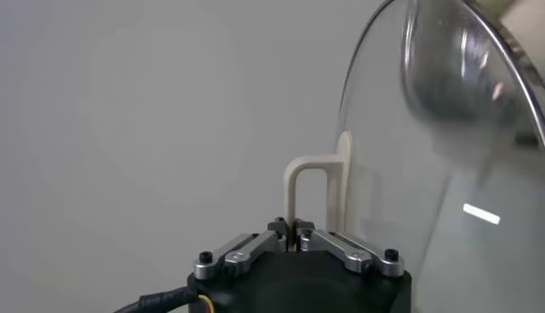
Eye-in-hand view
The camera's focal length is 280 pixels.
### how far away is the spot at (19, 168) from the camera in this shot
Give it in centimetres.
63.2 cm

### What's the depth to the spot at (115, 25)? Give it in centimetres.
53.5 cm

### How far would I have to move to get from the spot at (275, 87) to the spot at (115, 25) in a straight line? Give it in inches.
13.1 in

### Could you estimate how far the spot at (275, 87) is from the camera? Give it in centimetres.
53.6 cm

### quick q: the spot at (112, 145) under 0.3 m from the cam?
no

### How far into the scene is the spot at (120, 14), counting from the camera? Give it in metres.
0.530 m

